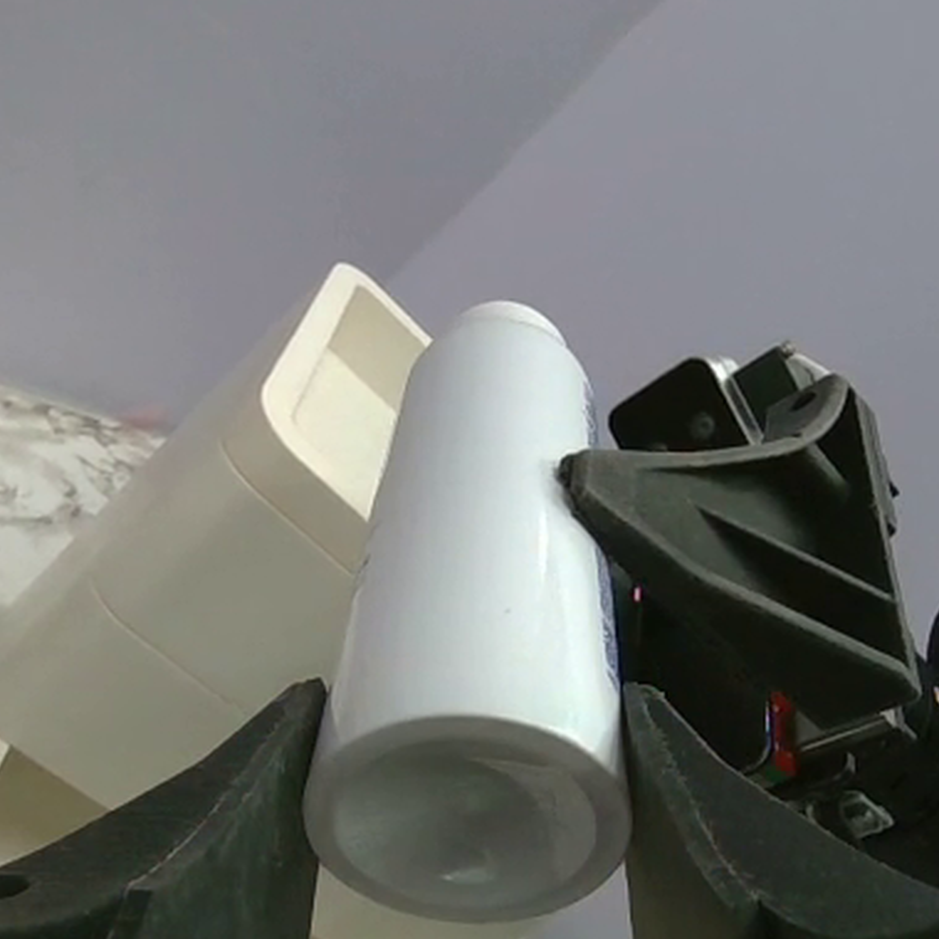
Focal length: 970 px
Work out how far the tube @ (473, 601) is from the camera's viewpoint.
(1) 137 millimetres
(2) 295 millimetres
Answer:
(1)
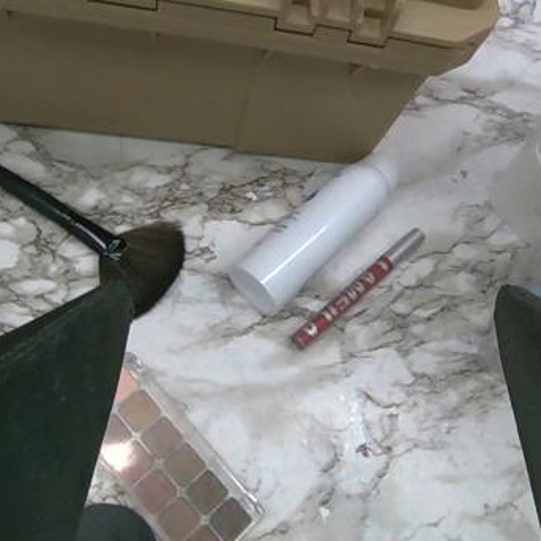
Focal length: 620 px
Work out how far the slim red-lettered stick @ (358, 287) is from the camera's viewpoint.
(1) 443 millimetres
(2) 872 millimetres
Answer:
(1)
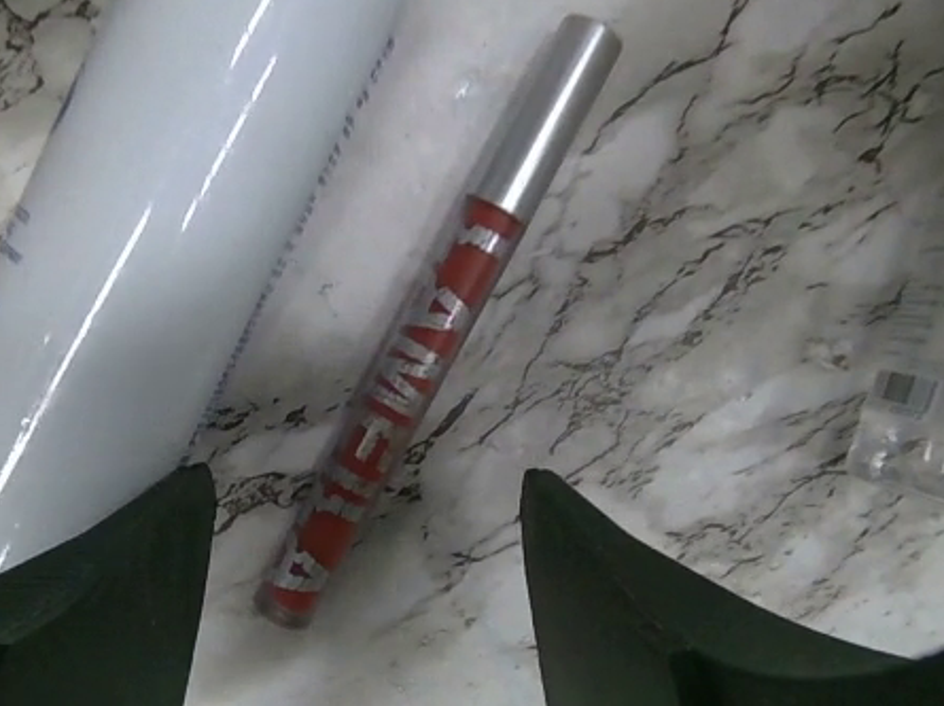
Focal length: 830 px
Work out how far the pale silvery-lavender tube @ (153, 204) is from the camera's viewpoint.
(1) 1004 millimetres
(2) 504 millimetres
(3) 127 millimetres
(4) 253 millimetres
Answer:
(3)
